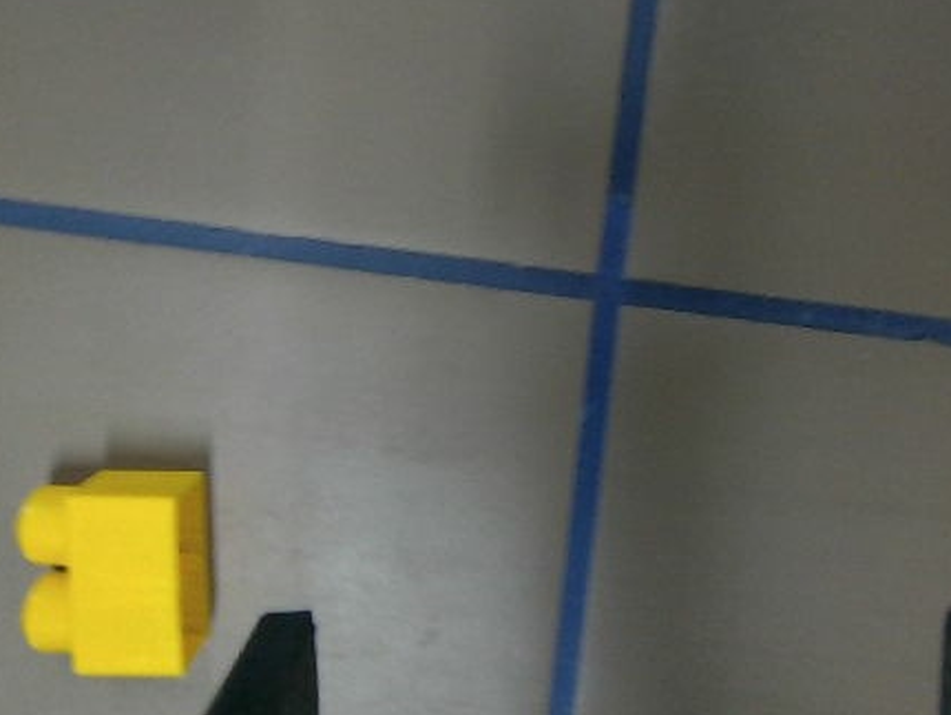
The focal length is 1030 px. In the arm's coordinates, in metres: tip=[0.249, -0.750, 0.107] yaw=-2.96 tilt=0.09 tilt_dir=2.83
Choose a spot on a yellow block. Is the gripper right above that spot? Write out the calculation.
Yellow block: pixel (124, 607)
Going straight down, the gripper lands at: (554, 344)
Offset right in the image ≈ -0.143 m
Offset up in the image ≈ -0.079 m
Image right, in the arm's axes = (cos(yaw), sin(yaw)) = (cos(-2.96), sin(-2.96)) = (-0.984, -0.181)
Image up, in the arm's axes = (-sin(yaw), cos(yaw)) = (0.181, -0.984)
Move = offset right × image right + offset up × image up = -0.143 × (-0.984, -0.181) + (-0.079) × (0.181, -0.984) = (0.126, 0.104) m
Target = tip + move = (0.249, -0.750) + (0.126, 0.104) = (0.375, -0.646) m
Length of the move = √(0.126² + 0.104²) = 0.163 m
Lined up (within 0.02 m)? 0.163 ≥ 0.02, so no
